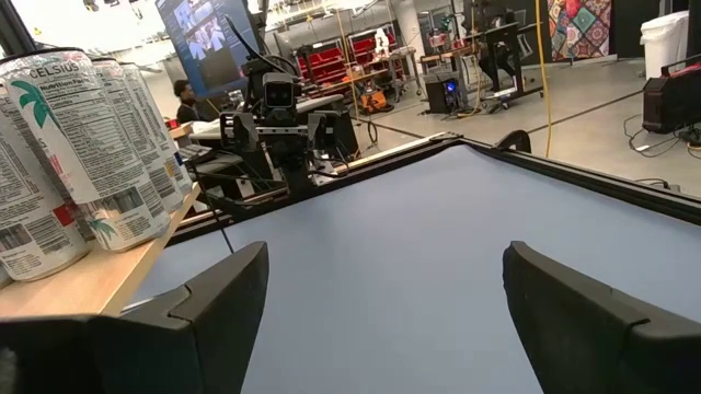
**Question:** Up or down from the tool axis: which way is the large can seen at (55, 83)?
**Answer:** up

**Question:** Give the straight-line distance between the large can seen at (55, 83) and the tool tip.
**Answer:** approximately 0.277 m

